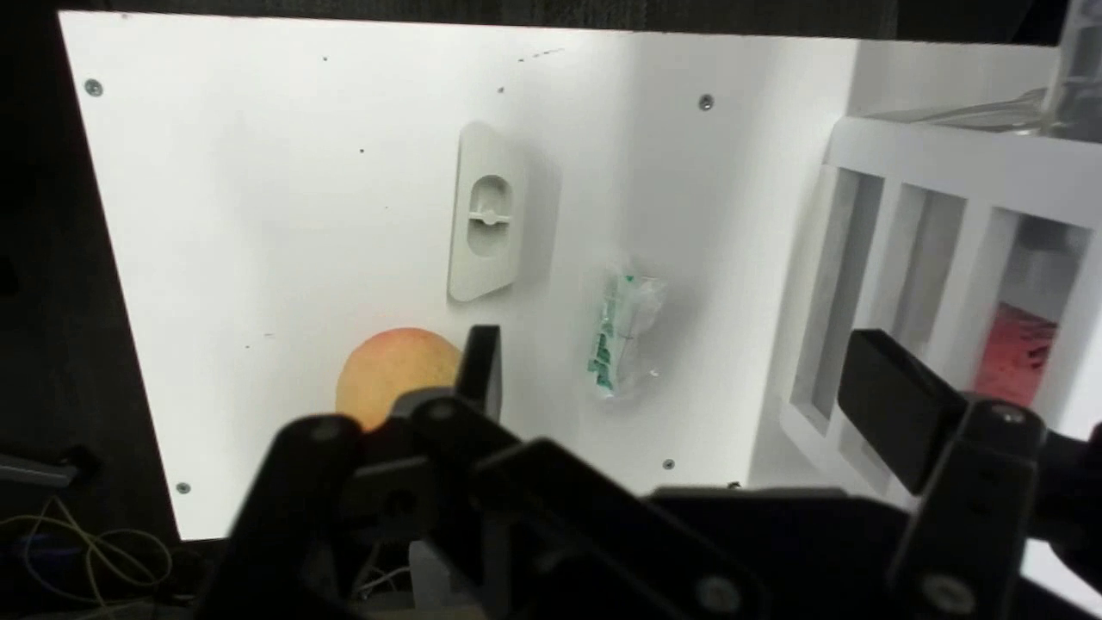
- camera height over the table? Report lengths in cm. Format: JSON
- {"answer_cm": 33.6}
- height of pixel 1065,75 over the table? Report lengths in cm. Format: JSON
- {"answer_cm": 11.6}
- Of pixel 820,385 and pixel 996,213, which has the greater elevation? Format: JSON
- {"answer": "pixel 996,213"}
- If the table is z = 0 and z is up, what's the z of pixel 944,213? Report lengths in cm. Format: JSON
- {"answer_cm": 7.5}
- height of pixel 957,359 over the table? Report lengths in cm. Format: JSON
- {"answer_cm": 11.9}
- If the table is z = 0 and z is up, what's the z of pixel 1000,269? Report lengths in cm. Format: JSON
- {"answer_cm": 11.9}
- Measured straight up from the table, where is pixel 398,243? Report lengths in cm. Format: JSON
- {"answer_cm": 0.0}
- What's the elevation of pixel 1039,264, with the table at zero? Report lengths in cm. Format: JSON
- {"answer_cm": 12.6}
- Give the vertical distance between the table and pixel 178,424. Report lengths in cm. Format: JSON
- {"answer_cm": 0.0}
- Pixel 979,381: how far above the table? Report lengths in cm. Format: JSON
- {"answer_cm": 11.7}
